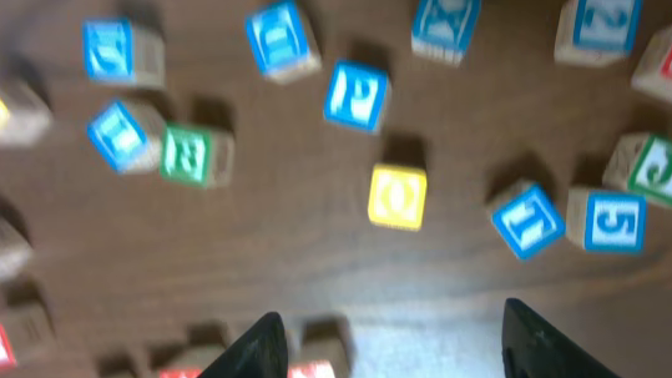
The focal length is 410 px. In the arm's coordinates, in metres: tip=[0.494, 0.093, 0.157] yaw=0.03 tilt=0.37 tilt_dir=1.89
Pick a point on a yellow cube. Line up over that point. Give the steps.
Yellow cube: pixel (399, 186)
Spot straight below the gripper: (412, 230)
Gap right in the image ~ -0.005 m
Gap up in the image ~ 0.029 m
Image right, in the arm's axes = (cos(yaw), sin(yaw)) = (cos(0.03), sin(0.03)) = (1.000, 0.030)
Image up, in the arm's axes = (-sin(yaw), cos(yaw)) = (-0.030, 1.000)
Move = gap right * image right + gap up * image up = -0.005 * (1.000, 0.030) + 0.029 * (-0.030, 1.000) = (-0.006, 0.029) m
New position = tip + move = (0.494, 0.093) + (-0.006, 0.029) = (0.488, 0.122) m
Length of the move = sqrt((-0.006)**2 + 0.029**2) = 0.030 m
Lined up already (within 0.02 m)? 0.030 >= 0.02, so no
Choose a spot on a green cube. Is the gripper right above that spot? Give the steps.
Green cube: pixel (653, 165)
Spot straight below the gripper: (412, 230)
Gap right in the image ~ 0.126 m
Gap up in the image ~ 0.042 m
Image right, in the arm's axes = (cos(yaw), sin(yaw)) = (cos(0.03), sin(0.03)) = (1.000, 0.030)
Image up, in the arm's axes = (-sin(yaw), cos(yaw)) = (-0.030, 1.000)
Move = gap right * image right + gap up * image up = 0.126 * (1.000, 0.030) + 0.042 * (-0.030, 1.000) = (0.125, 0.046) m
New position = tip + move = (0.494, 0.093) + (0.125, 0.046) = (0.619, 0.139) m
Length of the move = sqrt(0.125**2 + 0.046**2) = 0.133 m
Lined up (within 0.02 m)? 0.133 >= 0.02, so no
